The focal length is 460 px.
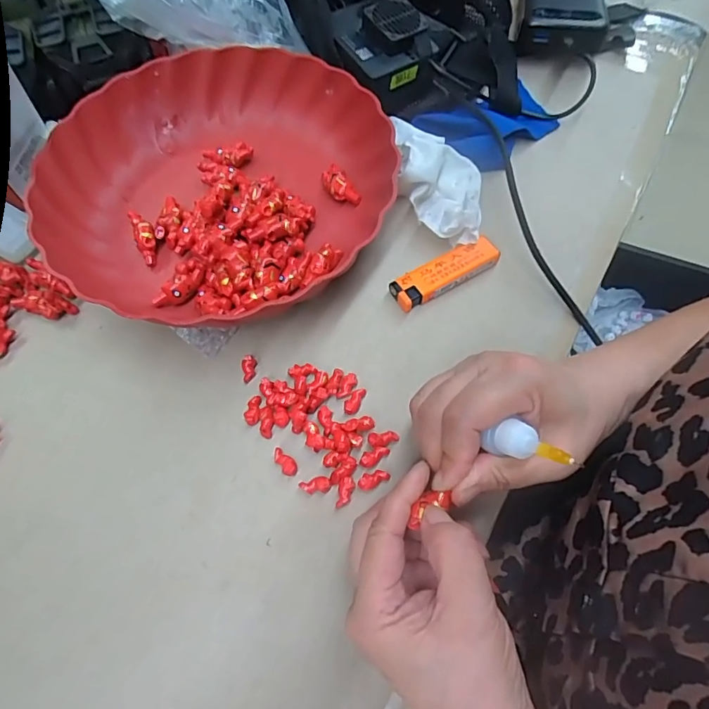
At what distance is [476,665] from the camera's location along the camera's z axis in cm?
18.0

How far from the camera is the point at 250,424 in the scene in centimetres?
28.5

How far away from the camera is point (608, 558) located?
201mm

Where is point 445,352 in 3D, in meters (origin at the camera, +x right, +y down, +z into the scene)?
(0.060, -0.001, 0.307)

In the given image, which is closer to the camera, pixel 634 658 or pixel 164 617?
pixel 634 658

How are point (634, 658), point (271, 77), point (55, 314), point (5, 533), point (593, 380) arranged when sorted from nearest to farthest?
point (634, 658) → point (593, 380) → point (5, 533) → point (55, 314) → point (271, 77)

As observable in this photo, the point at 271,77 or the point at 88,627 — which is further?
the point at 271,77

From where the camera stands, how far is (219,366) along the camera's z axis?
310 millimetres

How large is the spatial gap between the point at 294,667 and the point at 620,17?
0.631 m

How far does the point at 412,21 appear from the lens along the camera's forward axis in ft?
1.220

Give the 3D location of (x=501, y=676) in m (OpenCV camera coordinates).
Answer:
(0.058, 0.127, 0.182)

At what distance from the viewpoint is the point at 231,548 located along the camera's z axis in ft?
0.850

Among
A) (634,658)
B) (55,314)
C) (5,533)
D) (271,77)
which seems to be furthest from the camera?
(271,77)

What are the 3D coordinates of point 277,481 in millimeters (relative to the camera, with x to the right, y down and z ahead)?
(-46, 75, 274)

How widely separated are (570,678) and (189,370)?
0.870 ft

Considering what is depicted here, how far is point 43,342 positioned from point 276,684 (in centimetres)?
26.5

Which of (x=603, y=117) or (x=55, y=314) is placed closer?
(x=55, y=314)

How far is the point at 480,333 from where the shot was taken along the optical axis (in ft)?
1.042

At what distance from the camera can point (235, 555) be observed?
25.7 centimetres

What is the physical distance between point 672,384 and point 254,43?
0.386 metres

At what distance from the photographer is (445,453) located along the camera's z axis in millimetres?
224

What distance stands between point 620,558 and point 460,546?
68mm

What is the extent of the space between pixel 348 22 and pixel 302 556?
1.352 feet
